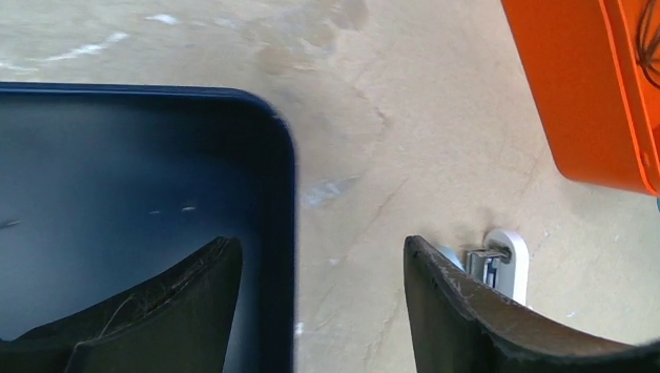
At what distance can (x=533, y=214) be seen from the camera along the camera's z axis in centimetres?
26.0

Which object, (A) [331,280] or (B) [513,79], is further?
(B) [513,79]

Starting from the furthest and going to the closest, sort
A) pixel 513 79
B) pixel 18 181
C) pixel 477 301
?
1. pixel 513 79
2. pixel 18 181
3. pixel 477 301

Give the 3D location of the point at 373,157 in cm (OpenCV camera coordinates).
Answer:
(2.1, -1.4, 21.6)

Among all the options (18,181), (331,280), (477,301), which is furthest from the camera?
(331,280)

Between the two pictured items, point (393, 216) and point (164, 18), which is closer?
point (164, 18)

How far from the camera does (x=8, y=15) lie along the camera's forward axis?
156 millimetres

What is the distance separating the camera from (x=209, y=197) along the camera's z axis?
0.622 feet

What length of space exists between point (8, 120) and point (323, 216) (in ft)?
0.417

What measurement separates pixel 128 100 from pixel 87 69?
0.058 feet

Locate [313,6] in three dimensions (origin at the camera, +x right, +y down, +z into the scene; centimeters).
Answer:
(-0.7, -7.8, 19.3)

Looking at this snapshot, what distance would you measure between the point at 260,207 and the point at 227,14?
81 mm

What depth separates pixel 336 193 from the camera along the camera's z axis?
0.212 metres

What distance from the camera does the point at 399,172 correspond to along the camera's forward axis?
0.222m

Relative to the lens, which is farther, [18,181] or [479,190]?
[479,190]

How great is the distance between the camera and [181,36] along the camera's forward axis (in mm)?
176

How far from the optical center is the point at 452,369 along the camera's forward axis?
0.286 ft

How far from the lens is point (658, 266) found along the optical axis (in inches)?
12.29

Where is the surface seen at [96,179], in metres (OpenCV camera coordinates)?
(-0.089, -0.003, 0.173)

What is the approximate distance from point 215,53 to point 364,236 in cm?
10.8

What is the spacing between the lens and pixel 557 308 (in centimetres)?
28.0

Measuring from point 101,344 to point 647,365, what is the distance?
0.066 m

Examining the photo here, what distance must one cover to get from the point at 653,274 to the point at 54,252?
1.188 ft
